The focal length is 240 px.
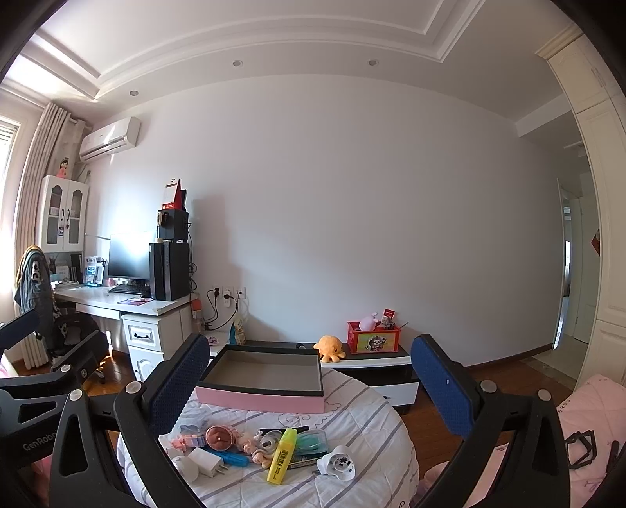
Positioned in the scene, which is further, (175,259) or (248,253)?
(248,253)

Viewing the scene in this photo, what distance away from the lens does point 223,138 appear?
1627mm

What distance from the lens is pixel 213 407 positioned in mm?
432

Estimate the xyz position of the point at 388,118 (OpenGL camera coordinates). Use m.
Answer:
(0.659, 1.231, -1.630)

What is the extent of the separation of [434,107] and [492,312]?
1.943m

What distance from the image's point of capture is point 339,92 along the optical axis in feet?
5.308

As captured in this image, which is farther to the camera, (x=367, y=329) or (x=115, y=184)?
(x=115, y=184)

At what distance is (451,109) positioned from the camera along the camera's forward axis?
1.615m

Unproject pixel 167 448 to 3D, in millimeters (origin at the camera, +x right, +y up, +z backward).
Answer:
(-235, -301, -264)

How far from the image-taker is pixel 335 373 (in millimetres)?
631

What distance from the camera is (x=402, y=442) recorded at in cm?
33.0

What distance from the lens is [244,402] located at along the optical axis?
1.451 feet

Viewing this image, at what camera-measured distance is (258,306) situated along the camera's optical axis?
1.664m

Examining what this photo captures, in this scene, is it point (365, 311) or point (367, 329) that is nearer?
point (367, 329)

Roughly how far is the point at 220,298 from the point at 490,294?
7.370ft

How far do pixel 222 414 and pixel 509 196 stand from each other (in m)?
2.654

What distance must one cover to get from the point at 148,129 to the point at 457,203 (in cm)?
282.8

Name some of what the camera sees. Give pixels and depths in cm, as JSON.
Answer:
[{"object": "yellow highlighter", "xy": [283, 455], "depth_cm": 28.6}, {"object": "pink box", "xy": [261, 402], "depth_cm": 44.2}]
